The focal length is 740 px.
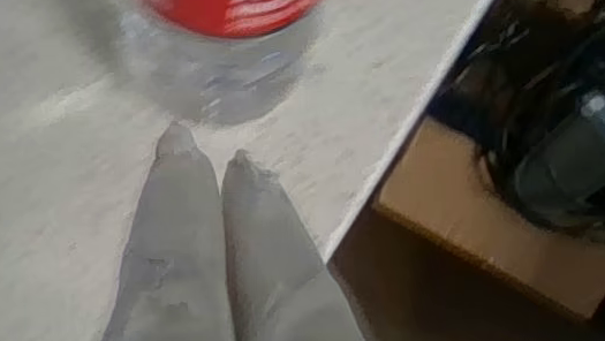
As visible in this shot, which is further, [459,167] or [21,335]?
[459,167]

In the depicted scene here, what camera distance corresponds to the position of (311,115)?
0.837 feet

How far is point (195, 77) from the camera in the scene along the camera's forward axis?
21.2 centimetres

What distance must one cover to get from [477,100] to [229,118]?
0.72m

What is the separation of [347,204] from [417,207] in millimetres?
677

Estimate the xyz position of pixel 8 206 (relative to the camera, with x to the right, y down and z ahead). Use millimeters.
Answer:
(-92, 11, 220)

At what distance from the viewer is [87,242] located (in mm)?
221

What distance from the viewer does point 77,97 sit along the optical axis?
0.24 metres

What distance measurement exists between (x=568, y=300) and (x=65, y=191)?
0.77 meters

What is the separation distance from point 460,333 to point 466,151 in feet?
0.86

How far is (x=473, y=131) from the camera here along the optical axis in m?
0.91

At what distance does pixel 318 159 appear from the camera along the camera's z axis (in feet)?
0.82

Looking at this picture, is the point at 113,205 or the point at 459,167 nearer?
the point at 113,205

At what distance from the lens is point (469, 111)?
924 millimetres

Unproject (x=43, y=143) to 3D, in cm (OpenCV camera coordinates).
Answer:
(-8.4, -0.9, 23.1)

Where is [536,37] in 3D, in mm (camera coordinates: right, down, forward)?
(259, -149, 927)

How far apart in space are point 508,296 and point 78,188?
0.91 m

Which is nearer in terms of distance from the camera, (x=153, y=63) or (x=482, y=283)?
(x=153, y=63)

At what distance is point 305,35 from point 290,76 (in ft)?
0.07

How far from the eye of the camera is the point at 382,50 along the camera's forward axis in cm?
27.0

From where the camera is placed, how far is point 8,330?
20.6 cm
